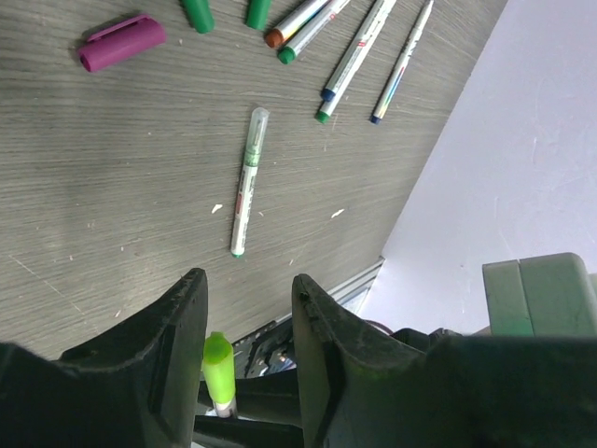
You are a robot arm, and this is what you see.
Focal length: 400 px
Question: Who is nearer to the camera, the green-tipped pen or the purple cap located at (122, 42)? Tell me briefly.
Answer: It looks like the purple cap is nearer.

Question: Give an estimate of the overall length of the purple cap located at (122, 42). Tell me briefly.
Answer: 4.2 centimetres, roughly.

Question: How far are the lime cap located at (217, 359) and the green-tipped pen located at (247, 177) from each other? Tell me briefly.
Answer: My estimate is 18.9 centimetres.

